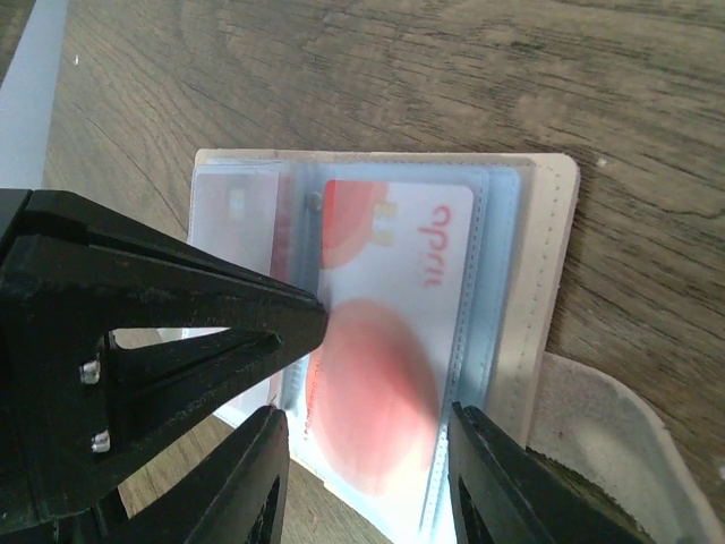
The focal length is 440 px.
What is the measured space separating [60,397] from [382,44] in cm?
12.1

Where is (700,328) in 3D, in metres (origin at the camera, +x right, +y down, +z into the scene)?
(0.060, 0.010, 0.077)

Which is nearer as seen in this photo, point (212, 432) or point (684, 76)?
point (684, 76)

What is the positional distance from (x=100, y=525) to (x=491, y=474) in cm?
33.7

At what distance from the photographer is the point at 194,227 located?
0.581ft

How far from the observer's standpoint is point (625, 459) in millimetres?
85

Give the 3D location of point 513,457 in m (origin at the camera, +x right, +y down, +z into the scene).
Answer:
(0.023, 0.028, 0.067)

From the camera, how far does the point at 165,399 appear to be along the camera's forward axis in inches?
4.69

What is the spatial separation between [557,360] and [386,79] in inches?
3.48

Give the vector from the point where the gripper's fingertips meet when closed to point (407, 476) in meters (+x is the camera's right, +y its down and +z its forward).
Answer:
(0.010, 0.017, 0.016)

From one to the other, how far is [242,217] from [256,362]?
5.5 cm

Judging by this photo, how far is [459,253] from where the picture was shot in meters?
0.101

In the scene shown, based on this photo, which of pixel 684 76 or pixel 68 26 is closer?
pixel 684 76

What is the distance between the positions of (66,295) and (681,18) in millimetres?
124

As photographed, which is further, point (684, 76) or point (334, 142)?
point (334, 142)

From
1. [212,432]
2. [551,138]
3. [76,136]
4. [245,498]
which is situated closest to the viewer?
[245,498]

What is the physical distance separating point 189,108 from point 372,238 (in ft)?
0.469

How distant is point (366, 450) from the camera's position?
0.121 m

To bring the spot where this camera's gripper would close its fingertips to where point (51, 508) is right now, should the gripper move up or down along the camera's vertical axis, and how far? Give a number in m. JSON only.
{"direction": "down", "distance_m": 0.019}

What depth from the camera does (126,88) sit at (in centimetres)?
26.9

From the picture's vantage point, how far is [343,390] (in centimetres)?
12.8

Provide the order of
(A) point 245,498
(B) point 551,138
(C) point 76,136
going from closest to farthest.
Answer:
(A) point 245,498, (B) point 551,138, (C) point 76,136

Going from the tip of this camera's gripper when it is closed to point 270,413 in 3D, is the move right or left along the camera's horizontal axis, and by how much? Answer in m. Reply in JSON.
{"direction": "left", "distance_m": 0.019}

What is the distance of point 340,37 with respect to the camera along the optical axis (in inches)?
5.53

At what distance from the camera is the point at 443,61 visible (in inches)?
4.49

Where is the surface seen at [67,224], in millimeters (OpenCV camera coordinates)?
(-68, -11, 102)

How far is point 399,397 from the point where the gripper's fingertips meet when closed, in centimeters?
2.0
